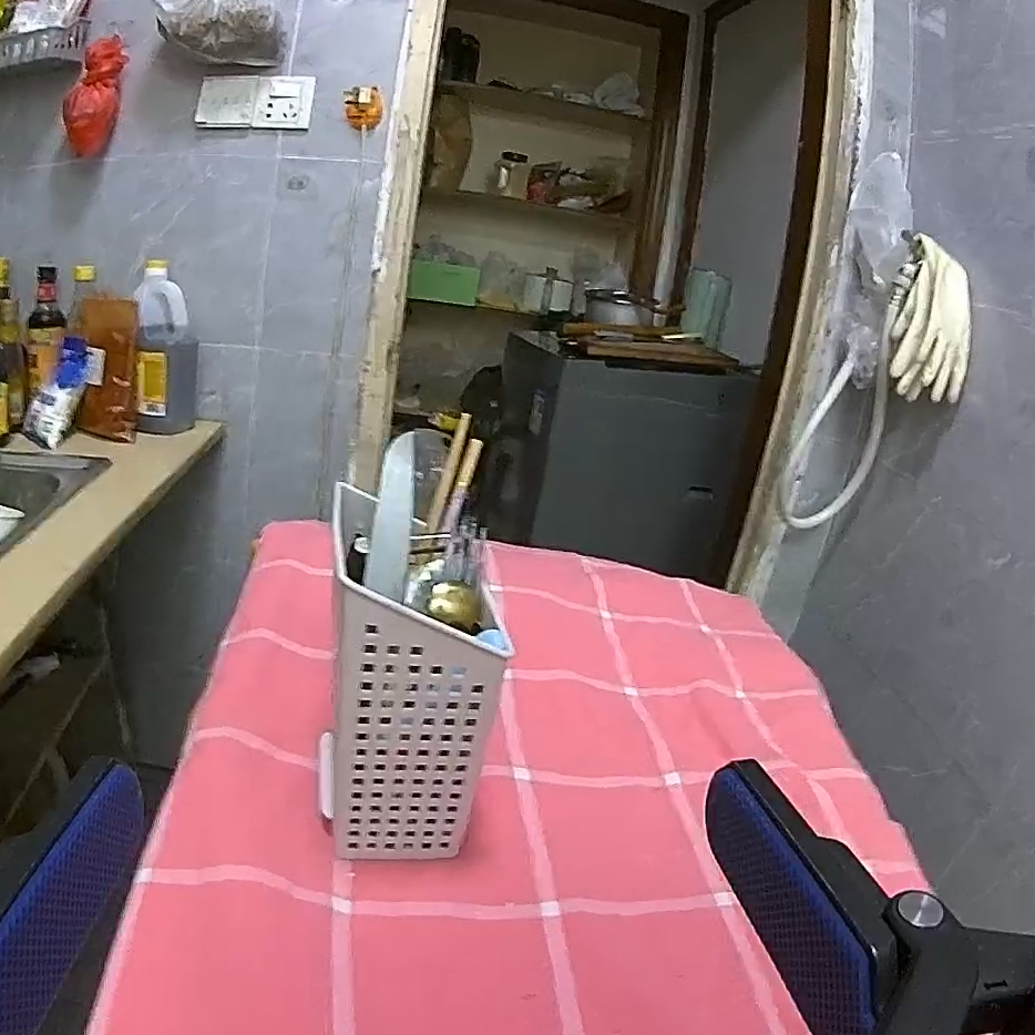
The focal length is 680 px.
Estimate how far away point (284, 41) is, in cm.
75.5
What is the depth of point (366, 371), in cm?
99.7
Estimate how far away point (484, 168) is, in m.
2.010
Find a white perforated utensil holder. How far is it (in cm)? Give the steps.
Position in the image: (420, 687)
Opposite edges: (337, 670), (503, 677)
Apparent size = sqrt((503 - 337)**2 + (677 - 670)**2) = 166 px
Actual size ~ 7.1 cm
Distance from the camera = focal length * actual size / apparent size = 680 * 7.1 / 166 = 29.1 cm
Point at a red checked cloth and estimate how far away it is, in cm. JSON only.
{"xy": [543, 1032], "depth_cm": 25.3}
